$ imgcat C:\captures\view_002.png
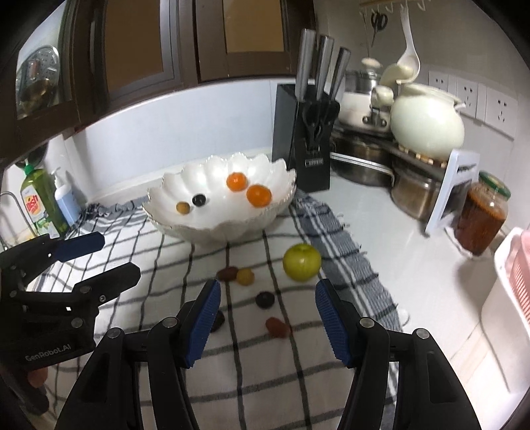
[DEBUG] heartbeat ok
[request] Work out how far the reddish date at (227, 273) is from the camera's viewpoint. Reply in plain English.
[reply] The camera is separated from the reddish date at (227, 273) by 25.7 cm.
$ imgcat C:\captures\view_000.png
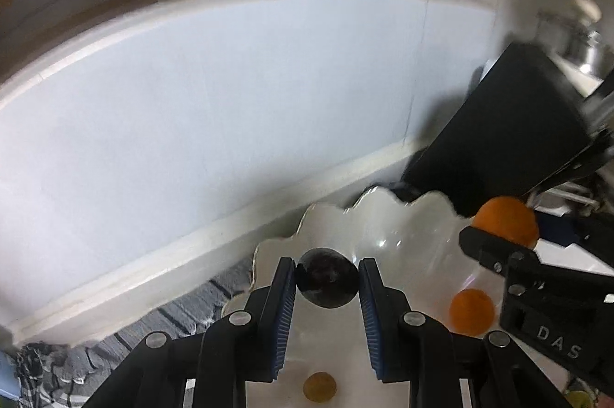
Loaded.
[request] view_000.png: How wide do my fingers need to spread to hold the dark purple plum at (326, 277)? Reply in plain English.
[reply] In reality, the dark purple plum at (326, 277) is 2.9 cm wide.
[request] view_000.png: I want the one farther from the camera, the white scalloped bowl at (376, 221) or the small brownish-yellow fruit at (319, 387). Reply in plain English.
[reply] When the white scalloped bowl at (376, 221) and the small brownish-yellow fruit at (319, 387) are compared by camera distance, the farther is the white scalloped bowl.
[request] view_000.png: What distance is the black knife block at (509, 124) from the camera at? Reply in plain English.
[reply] The distance from the camera to the black knife block at (509, 124) is 20.6 cm.
